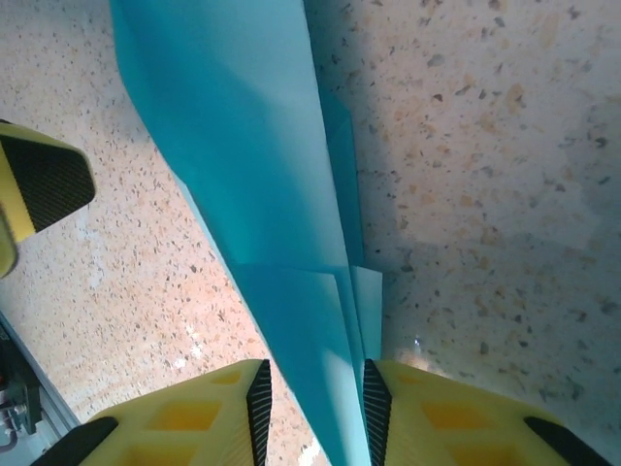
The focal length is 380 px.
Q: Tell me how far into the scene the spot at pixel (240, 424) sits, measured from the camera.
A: 6.3 centimetres.
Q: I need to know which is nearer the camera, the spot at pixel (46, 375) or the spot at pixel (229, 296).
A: The spot at pixel (229, 296).
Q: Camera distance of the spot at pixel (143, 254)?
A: 18.9 centimetres.
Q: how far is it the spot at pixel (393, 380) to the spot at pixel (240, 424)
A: 3.2 centimetres.
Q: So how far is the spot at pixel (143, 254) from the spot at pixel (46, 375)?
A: 24.7 centimetres.
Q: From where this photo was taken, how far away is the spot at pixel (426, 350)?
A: 10.0 centimetres.
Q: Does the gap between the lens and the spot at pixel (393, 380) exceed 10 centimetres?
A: Nope.
